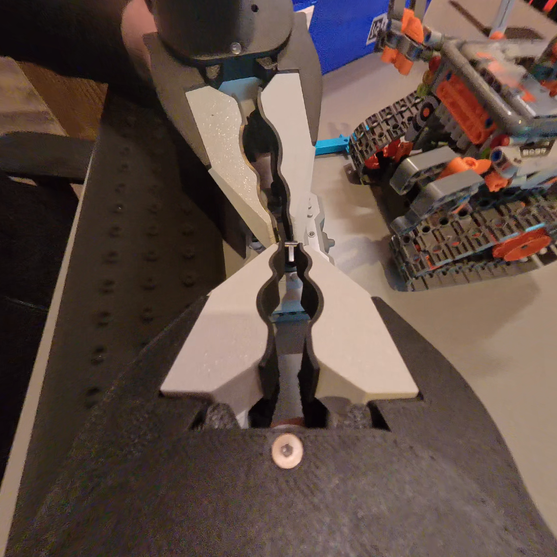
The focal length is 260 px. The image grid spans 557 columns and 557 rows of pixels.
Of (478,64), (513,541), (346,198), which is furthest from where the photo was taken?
(346,198)

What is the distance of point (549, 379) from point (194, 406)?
238 millimetres

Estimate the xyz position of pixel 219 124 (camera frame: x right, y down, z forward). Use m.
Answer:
(-0.032, -0.084, 0.142)

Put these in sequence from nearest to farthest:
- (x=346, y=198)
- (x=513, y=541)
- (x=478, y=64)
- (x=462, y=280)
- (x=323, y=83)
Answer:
(x=513, y=541) < (x=478, y=64) < (x=462, y=280) < (x=346, y=198) < (x=323, y=83)

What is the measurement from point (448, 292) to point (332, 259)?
100mm

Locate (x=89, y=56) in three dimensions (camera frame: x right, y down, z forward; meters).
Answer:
(-0.163, -0.192, 0.230)

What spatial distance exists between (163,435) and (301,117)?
158mm

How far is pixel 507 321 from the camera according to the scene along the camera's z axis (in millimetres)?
193

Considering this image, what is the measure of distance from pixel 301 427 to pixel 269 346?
4.39 inches

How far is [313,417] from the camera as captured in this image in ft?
0.533

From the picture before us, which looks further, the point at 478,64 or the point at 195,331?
the point at 478,64

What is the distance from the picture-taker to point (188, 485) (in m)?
0.047

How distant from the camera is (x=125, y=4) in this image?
19.8 cm

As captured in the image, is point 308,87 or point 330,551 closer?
point 330,551

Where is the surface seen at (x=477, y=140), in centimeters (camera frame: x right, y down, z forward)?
(11.5, -7.9, 14.3)

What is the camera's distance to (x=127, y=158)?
0.230 metres

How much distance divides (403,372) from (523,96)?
16.2 cm

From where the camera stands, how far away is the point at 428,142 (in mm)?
207

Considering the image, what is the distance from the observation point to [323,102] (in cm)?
31.9

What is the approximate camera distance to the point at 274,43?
0.454 ft

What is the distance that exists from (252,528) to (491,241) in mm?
180

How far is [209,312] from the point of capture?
0.088 m

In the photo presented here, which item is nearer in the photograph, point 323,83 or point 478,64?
point 478,64
